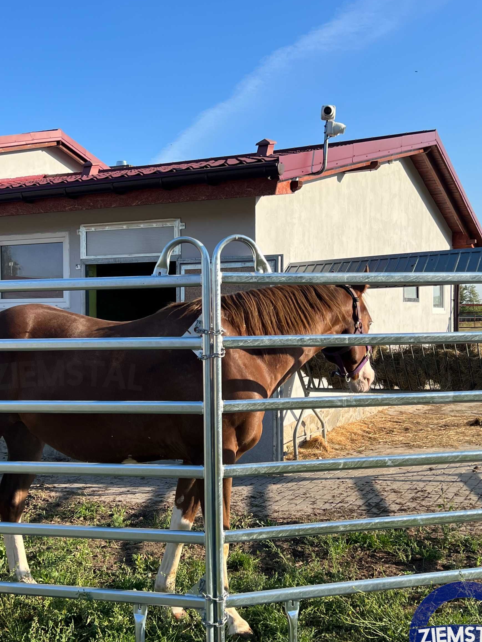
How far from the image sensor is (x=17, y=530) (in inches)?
90.1

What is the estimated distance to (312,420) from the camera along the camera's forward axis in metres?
6.85

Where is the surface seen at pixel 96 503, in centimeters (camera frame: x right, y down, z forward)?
(-125, 157, 449)

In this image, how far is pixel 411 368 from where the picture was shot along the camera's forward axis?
20.4 ft

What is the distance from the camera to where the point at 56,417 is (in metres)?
2.88

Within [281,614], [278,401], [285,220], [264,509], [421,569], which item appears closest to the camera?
[278,401]

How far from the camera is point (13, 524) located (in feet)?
7.64

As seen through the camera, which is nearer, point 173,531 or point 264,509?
point 173,531

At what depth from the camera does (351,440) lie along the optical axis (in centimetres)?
705

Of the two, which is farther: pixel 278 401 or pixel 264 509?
pixel 264 509

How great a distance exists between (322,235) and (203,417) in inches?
211

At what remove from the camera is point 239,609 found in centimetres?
269

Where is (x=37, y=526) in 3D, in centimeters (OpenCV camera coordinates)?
(-88, 89, 227)

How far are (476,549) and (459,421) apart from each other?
5314 millimetres

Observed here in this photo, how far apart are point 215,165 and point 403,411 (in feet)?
20.1

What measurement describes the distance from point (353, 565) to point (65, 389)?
200 cm

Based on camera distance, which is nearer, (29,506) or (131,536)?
(131,536)

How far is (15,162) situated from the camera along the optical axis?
11.7m

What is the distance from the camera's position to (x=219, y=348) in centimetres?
206

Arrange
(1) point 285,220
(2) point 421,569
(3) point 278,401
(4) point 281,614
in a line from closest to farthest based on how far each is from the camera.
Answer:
1. (3) point 278,401
2. (4) point 281,614
3. (2) point 421,569
4. (1) point 285,220

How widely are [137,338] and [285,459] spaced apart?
4.31 meters

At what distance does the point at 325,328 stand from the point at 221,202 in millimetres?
3200

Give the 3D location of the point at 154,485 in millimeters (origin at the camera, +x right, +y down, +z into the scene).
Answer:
(-843, 1618, 5114)
